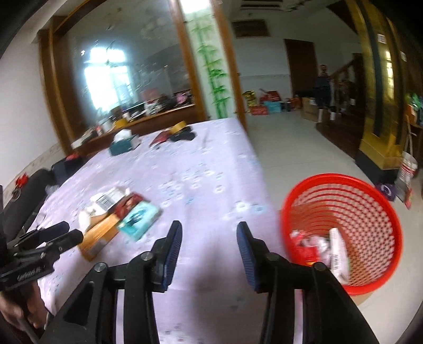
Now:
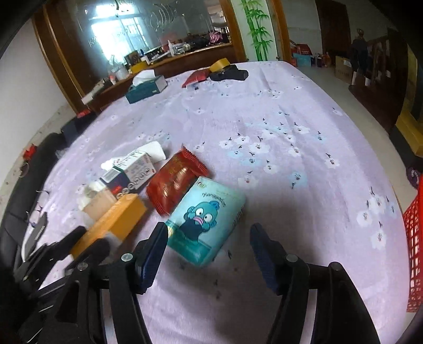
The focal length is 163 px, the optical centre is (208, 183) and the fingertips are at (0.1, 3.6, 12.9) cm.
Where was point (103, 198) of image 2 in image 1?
[99, 214]
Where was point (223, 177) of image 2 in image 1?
[154, 203]
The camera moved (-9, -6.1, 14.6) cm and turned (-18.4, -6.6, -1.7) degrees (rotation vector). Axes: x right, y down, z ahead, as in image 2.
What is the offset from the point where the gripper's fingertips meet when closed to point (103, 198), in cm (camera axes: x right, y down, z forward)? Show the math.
Match in image 1: (99, 214)
Lens distortion: too large to triangulate
Depth by eye: about 16.4 cm
Right of the camera: about -12.5 cm
Down from the camera: about 1.9 cm
From the fingertips = (right, down, depth) - fingertips = (-12.5, 1.9, 16.4) - (0.1, 3.6, 12.9) = (-12.6, -1.7, 3.5) cm
Would the fingertips close on that exact spot? no
